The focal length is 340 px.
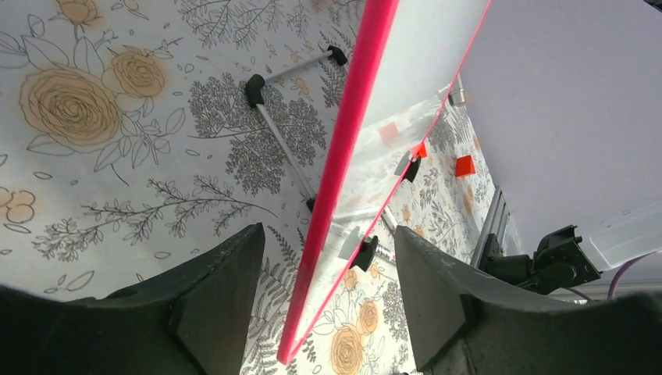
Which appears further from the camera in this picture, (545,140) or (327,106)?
(545,140)

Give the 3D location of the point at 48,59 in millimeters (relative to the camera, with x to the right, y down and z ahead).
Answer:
(-132, -61, 154)

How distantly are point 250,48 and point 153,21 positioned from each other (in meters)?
0.075

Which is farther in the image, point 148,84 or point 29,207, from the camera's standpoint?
point 148,84

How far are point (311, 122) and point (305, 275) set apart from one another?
0.649ft

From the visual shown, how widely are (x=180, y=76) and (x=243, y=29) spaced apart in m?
0.080

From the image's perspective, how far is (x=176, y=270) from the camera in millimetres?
92

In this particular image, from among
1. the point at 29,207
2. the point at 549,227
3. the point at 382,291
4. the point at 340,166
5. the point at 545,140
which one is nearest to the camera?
the point at 340,166

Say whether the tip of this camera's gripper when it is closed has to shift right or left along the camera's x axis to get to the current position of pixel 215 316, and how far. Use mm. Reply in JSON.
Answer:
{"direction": "left", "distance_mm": 29}

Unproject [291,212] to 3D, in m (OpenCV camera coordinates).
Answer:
(-0.031, 0.016, 0.252)

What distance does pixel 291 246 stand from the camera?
24.4cm

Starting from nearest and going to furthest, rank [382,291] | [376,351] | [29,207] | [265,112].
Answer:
[29,207], [265,112], [376,351], [382,291]

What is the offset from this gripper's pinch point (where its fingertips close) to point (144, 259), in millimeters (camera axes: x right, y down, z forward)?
(-92, 15, 16)

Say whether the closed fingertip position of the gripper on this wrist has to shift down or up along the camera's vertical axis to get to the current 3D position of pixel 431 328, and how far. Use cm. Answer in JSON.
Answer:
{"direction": "down", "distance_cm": 2.0}

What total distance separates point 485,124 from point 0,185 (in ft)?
2.675

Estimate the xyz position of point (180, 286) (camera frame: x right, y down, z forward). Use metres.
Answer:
(-0.036, 0.023, 0.080)

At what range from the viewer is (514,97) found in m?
0.722

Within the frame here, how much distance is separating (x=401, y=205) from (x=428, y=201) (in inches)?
3.13

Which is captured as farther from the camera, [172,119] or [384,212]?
[384,212]

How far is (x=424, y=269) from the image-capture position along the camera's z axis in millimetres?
102

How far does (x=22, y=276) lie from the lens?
13.0cm

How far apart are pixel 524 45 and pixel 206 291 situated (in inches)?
31.37

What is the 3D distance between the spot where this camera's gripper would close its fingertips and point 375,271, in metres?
0.184

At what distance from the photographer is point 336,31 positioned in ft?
1.217

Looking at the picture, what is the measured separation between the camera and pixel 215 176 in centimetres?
20.9

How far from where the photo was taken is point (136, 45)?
0.189 metres

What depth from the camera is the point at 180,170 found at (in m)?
0.192
